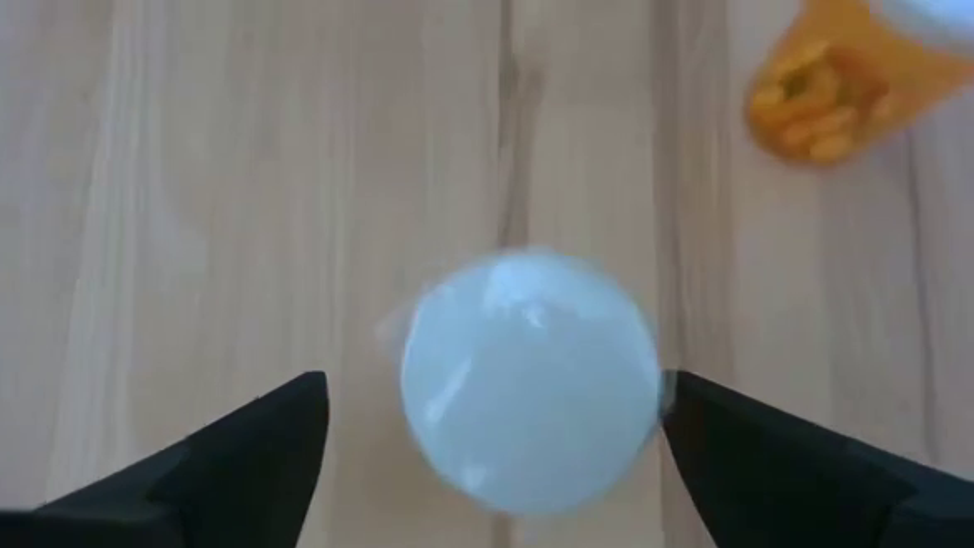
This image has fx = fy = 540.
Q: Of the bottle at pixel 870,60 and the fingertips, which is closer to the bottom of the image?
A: the fingertips
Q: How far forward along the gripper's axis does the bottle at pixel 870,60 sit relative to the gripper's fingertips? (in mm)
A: roughly 30 mm
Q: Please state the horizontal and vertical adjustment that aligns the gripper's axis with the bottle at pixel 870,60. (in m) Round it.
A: right 0.08 m, then up 0.07 m
